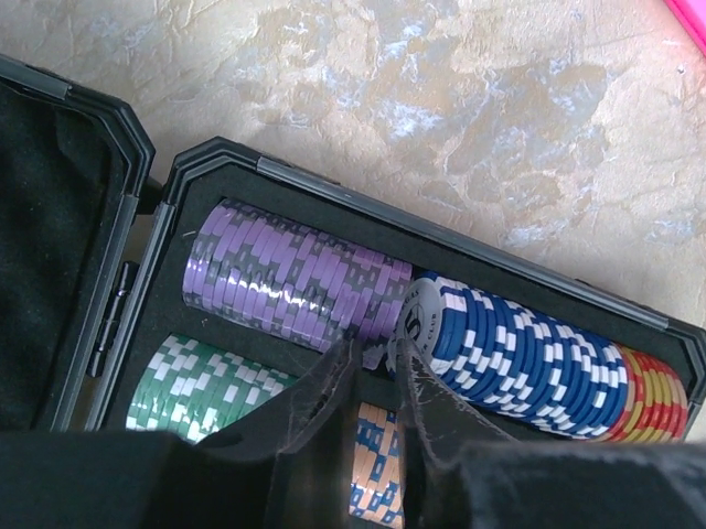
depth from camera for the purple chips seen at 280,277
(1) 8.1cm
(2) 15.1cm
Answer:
(2)
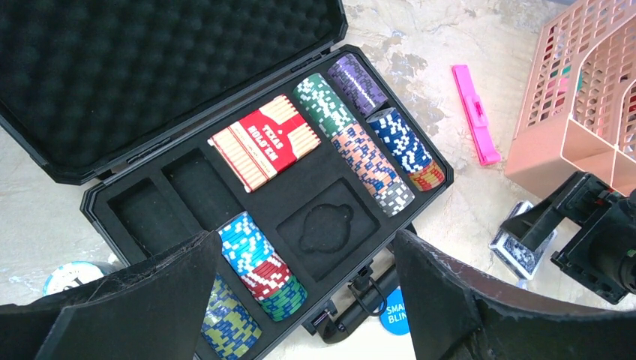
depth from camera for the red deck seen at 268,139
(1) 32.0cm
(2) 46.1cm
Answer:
(1)
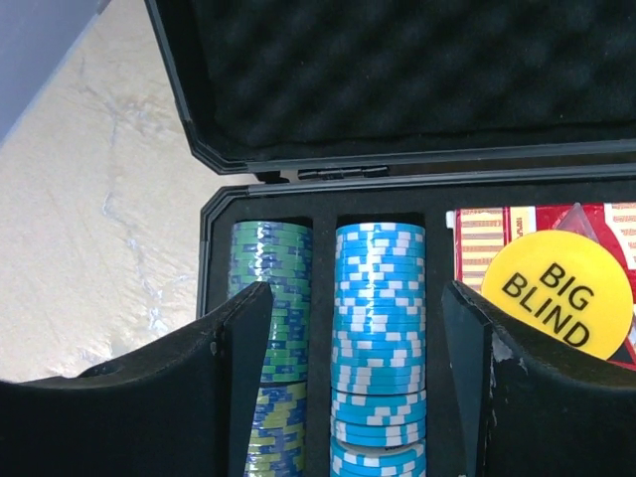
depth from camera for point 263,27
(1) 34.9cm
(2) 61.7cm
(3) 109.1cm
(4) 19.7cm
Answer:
(4)
